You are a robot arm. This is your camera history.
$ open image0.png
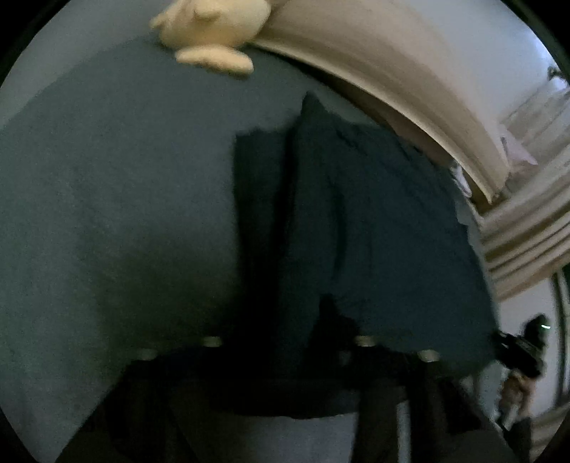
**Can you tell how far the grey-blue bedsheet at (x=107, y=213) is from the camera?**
12.1 centimeters

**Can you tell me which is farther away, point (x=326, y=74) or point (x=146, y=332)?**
point (x=326, y=74)

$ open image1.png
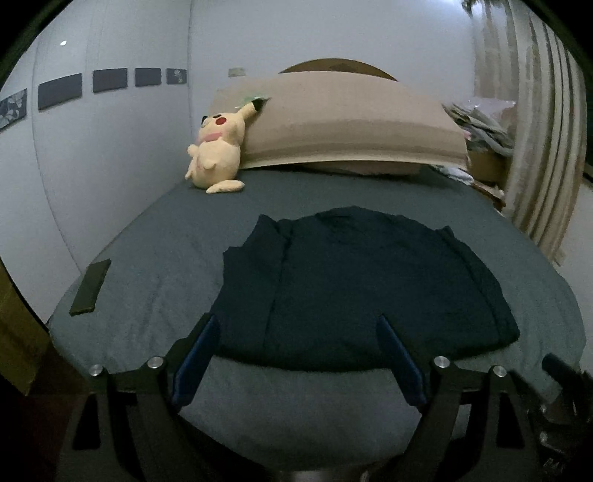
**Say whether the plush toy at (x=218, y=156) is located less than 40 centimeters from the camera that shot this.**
no

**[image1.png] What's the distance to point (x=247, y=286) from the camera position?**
26.6 centimeters

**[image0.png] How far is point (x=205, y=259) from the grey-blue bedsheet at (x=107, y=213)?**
8.4 centimeters

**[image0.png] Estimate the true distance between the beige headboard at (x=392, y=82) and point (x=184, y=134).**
50.6 centimeters

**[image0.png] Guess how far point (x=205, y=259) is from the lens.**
14.7 centimeters

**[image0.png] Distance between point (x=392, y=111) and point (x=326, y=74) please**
20.7 centimeters

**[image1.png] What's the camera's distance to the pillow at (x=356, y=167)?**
80.7 centimeters

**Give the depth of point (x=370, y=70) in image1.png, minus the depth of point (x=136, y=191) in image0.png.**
113.4 centimeters

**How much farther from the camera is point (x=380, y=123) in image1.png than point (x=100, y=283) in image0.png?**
57.5 centimeters

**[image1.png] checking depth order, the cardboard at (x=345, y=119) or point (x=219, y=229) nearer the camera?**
point (x=219, y=229)

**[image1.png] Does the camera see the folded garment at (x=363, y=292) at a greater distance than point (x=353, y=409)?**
yes

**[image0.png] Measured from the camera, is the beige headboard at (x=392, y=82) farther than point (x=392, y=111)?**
no

